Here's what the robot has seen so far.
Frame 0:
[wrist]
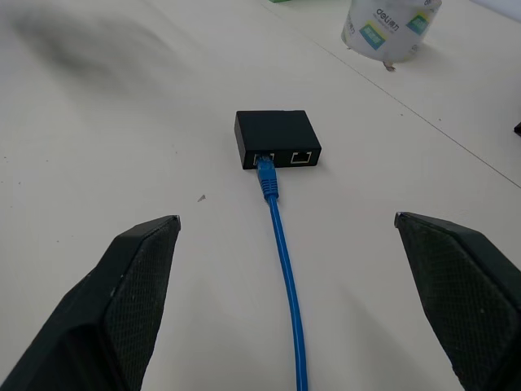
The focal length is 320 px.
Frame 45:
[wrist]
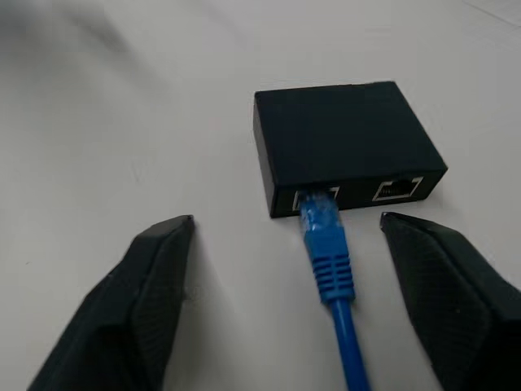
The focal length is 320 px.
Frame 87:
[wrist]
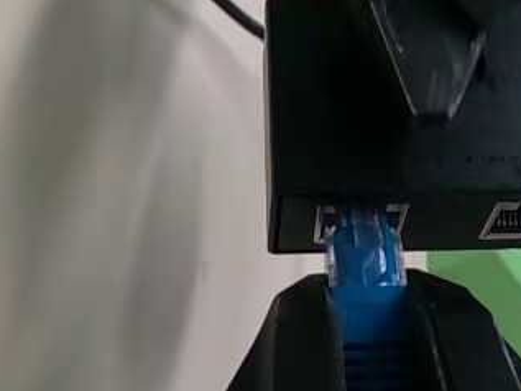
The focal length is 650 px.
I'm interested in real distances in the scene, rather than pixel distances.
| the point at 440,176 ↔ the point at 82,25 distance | 6 in. |
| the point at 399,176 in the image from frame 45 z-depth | 4 in. |
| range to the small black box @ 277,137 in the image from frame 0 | 9 in. |
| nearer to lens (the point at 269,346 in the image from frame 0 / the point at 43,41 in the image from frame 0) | The point at 269,346 in the image from frame 0. |
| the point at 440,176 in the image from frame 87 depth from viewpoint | 4 in. |
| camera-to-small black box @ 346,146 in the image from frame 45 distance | 4 in. |
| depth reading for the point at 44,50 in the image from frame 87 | 8 in. |
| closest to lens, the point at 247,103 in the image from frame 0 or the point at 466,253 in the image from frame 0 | The point at 466,253 in the image from frame 0. |
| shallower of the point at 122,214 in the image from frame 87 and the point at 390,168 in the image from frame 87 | The point at 390,168 in the image from frame 87. |
